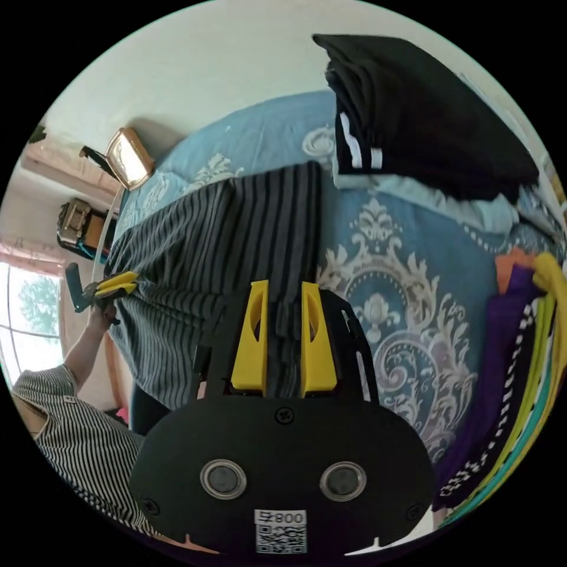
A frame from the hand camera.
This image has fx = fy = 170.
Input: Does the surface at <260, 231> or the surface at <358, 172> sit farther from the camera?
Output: the surface at <260, 231>
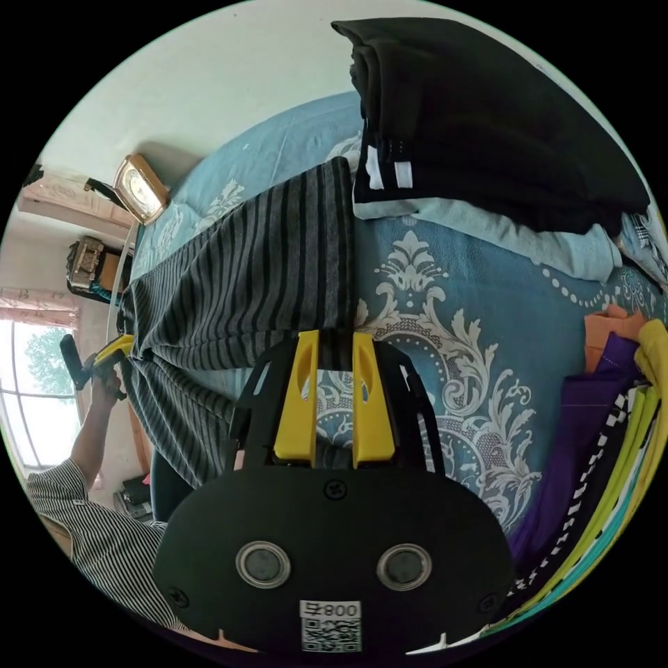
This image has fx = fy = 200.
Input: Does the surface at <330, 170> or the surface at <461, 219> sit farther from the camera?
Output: the surface at <330, 170>
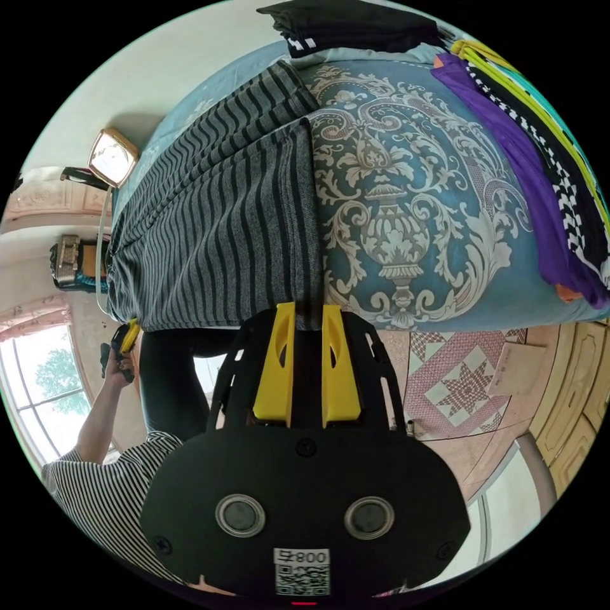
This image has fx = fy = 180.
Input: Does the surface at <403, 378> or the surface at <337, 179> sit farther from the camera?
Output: the surface at <403, 378>
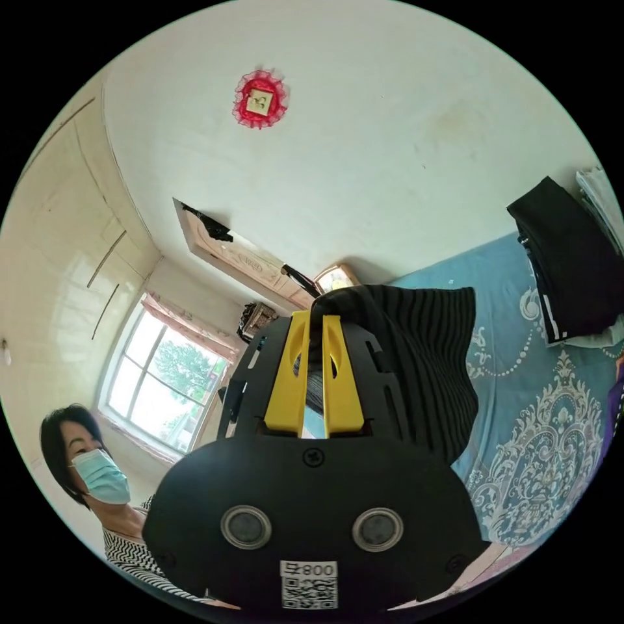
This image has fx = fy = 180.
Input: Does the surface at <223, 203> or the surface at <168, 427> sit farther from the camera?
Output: the surface at <168, 427>
